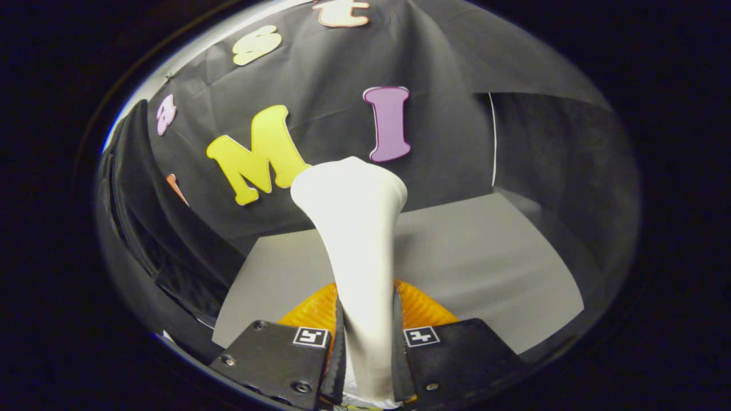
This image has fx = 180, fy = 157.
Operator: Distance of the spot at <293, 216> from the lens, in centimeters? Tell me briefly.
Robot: Estimated at 69.9 cm.
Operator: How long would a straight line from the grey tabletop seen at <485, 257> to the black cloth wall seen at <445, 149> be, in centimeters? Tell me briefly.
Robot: roughly 51.6 cm
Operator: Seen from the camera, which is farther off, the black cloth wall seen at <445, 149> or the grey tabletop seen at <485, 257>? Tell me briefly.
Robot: The black cloth wall, by depth.
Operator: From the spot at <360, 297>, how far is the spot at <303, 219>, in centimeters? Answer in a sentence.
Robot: I'd say 66.7 cm.
